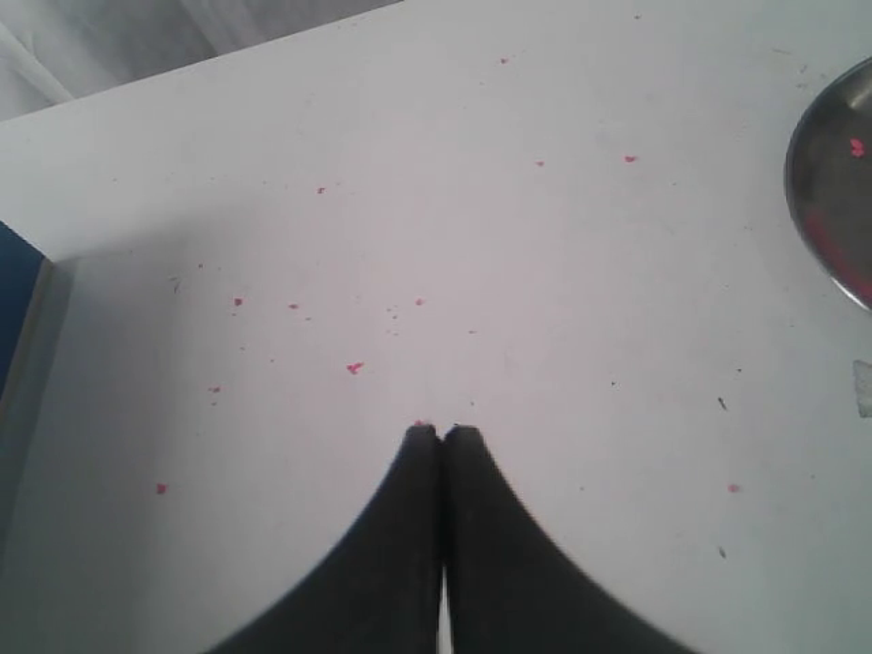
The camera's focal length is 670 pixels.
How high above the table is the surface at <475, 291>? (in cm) 0.0 centimetres
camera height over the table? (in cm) 35.1 centimetres
